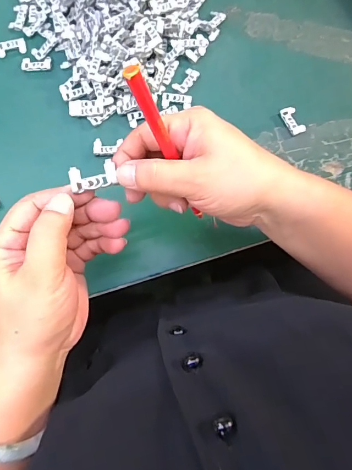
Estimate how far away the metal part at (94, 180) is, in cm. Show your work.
Opposite edges: (69, 182), (116, 171)
Actual size ≈ 3.1 cm
Size in pixels = √((116 − 69)² + (182 − 171)²) = 48 px
Focal length ≈ 360 px
Depth = focal length × actual size / size in pixels = 360 × 3.1 / 48 = 23.2 cm
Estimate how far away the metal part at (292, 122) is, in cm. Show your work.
Opposite edges: (284, 107), (300, 134)
Actual size ≈ 3.2 cm
Size in pixels = √((300 − 284)² + (134 − 107)²) = 31 px
Depth = focal length × actual size / size in pixels = 360 × 3.2 / 31 = 37.2 cm
